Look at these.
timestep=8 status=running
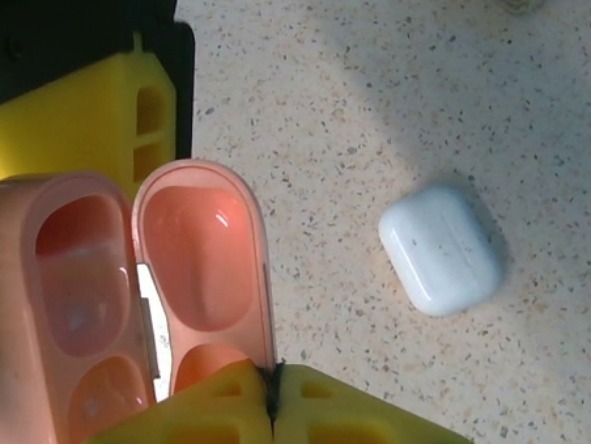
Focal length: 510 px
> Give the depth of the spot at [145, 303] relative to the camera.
9.1 centimetres
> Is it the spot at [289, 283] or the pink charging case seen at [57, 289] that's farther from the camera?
the spot at [289, 283]
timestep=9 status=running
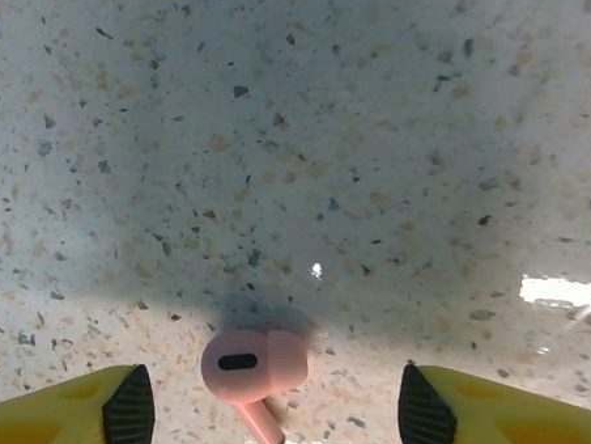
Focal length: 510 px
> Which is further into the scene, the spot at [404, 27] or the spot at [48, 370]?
the spot at [48, 370]
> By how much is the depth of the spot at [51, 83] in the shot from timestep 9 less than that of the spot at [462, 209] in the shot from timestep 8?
14.1 centimetres
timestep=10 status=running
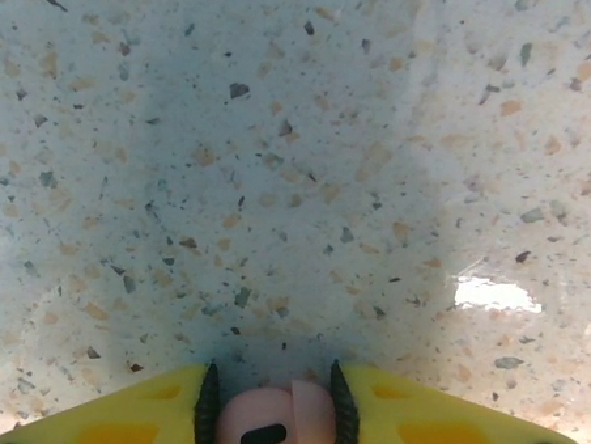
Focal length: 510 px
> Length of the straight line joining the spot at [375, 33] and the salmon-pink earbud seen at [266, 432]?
6.4 centimetres
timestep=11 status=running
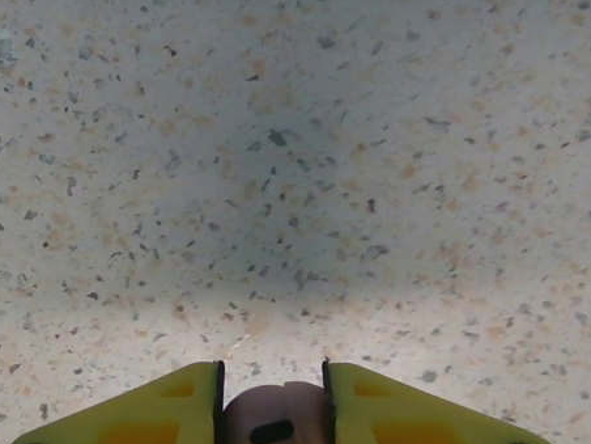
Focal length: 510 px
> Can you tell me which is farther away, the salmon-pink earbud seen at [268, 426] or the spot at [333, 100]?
the spot at [333, 100]
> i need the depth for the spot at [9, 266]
13.1 centimetres
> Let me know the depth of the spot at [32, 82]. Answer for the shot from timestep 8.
10.7 centimetres
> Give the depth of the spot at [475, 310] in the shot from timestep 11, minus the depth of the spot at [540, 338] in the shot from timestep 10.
4.7 centimetres
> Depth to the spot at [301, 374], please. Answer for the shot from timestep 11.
13.7 centimetres
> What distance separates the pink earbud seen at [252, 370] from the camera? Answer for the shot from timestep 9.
10.5 centimetres
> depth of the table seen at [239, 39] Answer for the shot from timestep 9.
9.5 centimetres
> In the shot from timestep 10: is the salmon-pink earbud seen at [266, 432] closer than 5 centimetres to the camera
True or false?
false
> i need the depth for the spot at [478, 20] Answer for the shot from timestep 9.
8.7 centimetres
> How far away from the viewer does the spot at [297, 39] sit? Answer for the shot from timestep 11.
12.5 centimetres
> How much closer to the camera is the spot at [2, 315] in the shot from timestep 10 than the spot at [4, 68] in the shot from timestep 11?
3.2 centimetres
